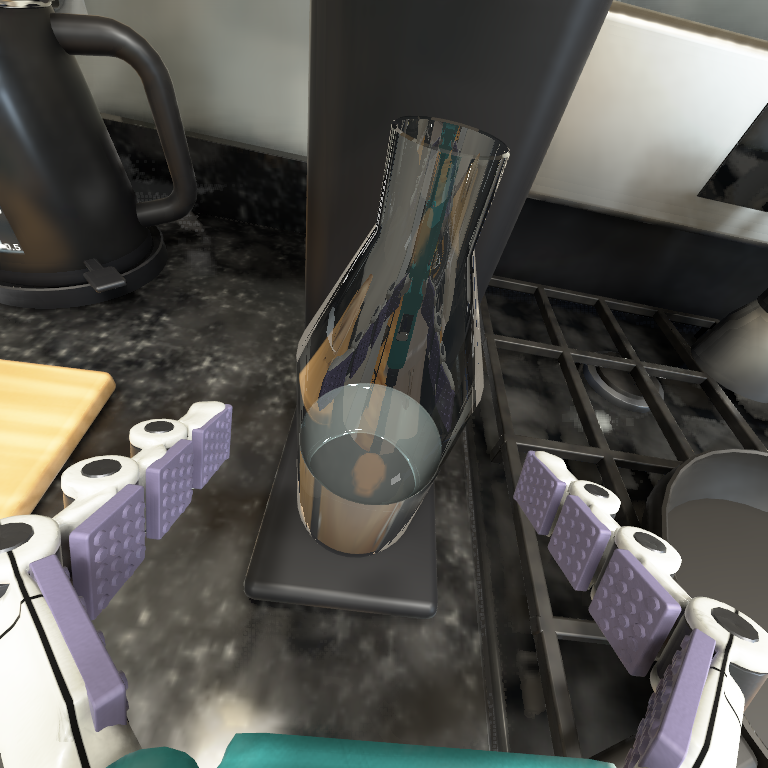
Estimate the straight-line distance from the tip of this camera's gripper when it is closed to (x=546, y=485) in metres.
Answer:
0.06

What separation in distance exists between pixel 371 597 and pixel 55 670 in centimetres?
19.7

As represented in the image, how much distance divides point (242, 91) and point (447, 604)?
1.853ft

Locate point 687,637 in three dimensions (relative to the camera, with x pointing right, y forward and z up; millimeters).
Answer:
(61, 75, -51)

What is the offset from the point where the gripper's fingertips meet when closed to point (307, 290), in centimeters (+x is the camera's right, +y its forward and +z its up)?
(-4.4, 7.4, 8.3)

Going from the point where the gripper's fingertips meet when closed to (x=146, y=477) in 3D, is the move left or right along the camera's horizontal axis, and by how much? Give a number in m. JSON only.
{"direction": "left", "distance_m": 0.059}

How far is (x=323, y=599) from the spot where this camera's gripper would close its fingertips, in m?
0.13

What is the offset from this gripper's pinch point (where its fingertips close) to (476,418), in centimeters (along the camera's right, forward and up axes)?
(9.0, 20.6, -0.6)

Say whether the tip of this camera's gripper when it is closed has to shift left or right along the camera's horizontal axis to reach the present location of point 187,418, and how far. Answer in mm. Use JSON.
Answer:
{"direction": "left", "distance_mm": 64}

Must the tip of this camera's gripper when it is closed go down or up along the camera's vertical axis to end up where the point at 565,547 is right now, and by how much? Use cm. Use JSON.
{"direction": "down", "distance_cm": 2.4}

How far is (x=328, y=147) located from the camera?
0.16 meters

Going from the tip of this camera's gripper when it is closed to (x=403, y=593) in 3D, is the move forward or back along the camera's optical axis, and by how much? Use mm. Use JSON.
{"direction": "forward", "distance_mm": 78}

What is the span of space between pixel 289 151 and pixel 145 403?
0.37m

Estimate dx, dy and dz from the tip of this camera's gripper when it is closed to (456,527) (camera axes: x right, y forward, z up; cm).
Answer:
(5.6, 13.0, -8.1)

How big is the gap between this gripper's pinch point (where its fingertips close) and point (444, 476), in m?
0.17

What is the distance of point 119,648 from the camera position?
199 millimetres

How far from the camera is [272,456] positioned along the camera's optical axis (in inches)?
11.43

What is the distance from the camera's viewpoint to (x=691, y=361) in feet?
1.41

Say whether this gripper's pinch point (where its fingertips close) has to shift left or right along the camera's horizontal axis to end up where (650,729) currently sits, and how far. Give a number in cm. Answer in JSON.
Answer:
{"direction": "right", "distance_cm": 4.3}

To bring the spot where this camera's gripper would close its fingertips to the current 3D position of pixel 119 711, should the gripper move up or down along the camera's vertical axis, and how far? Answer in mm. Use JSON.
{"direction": "down", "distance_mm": 16}
